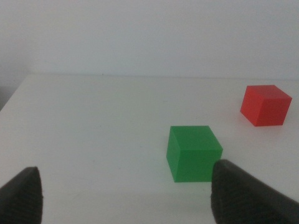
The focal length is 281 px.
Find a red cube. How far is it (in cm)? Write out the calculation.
Position in the image: (265, 104)
Endpoints: (259, 126), (271, 85)
Size in the image = √((271 - 259)² + (126 - 85)²) = 43 px
Real size ≈ 7.6 cm
Depth = focal length · real size / size in the image = 281 · 7.6 / 43 = 49.7 cm
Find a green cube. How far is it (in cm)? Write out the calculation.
Position in the image: (194, 152)
Endpoints: (194, 125), (194, 181)
Size in the image = 181 - 125 = 56 px
Real size ≈ 7.2 cm
Depth = focal length · real size / size in the image = 281 · 7.2 / 56 = 36.1 cm
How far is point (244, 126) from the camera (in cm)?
48.1
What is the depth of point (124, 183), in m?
0.358
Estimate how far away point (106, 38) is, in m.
0.612
